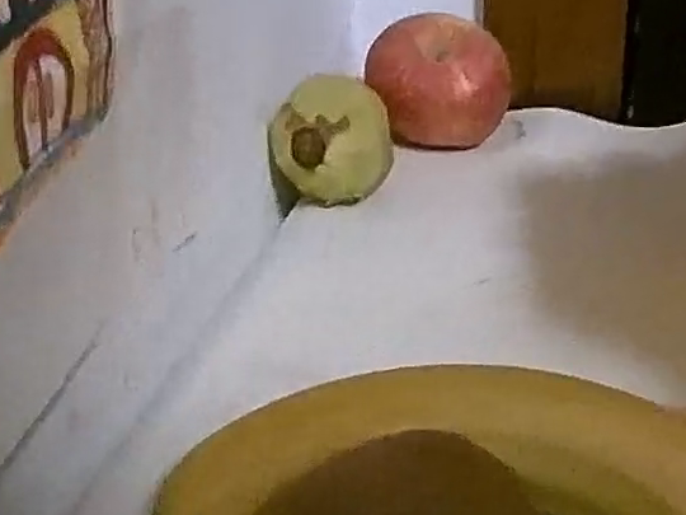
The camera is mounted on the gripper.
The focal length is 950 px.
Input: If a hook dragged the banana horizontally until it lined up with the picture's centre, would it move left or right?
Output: left
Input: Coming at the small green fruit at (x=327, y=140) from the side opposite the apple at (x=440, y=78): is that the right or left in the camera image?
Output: left
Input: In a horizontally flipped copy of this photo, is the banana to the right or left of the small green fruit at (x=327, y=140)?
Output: left
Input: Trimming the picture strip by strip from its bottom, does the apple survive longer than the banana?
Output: yes
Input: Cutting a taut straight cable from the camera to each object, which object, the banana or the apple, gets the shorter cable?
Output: the banana
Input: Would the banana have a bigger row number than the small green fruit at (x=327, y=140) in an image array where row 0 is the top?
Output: yes
